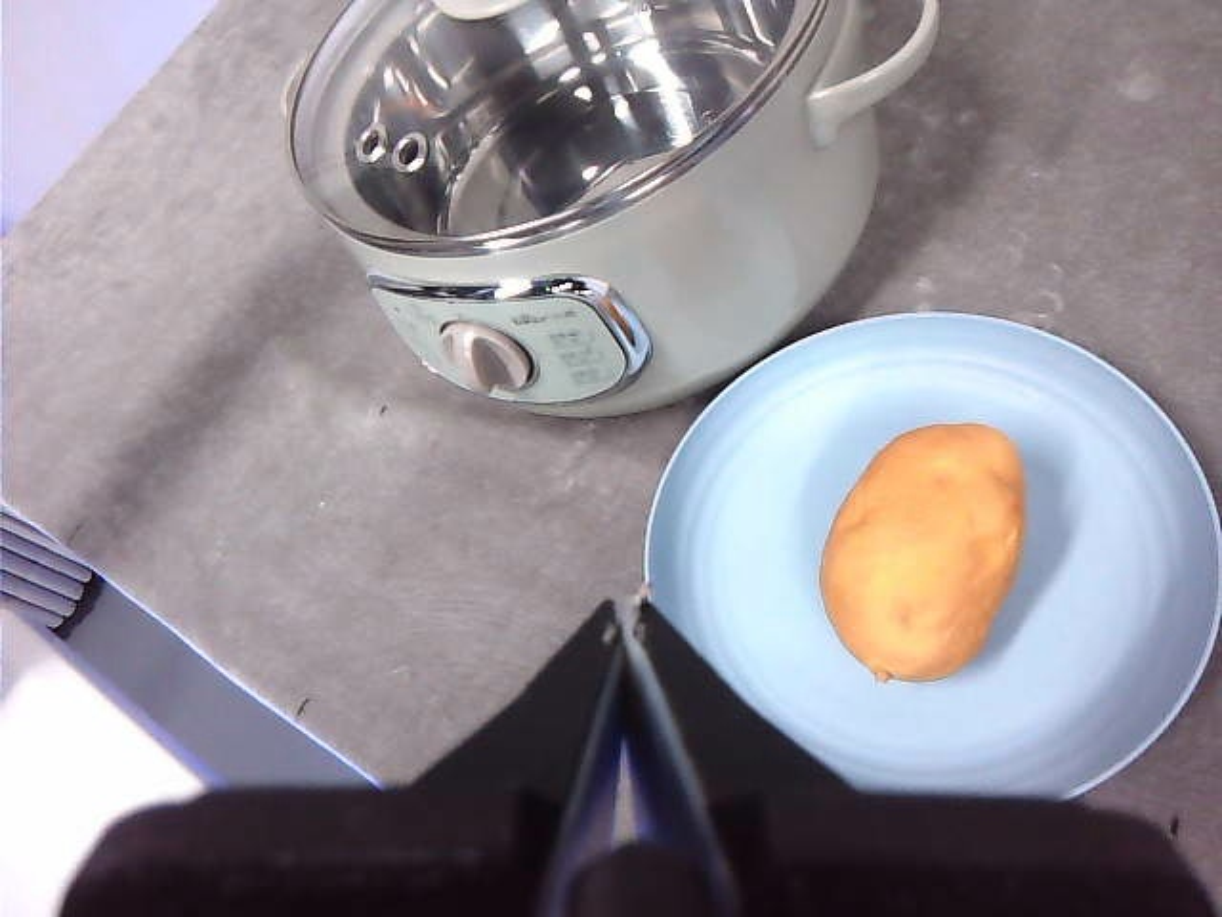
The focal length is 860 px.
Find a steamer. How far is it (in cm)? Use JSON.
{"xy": [592, 211], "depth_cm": 30.2}
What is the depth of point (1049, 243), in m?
0.39
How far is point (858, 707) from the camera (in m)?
0.32
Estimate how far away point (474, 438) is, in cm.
44.5
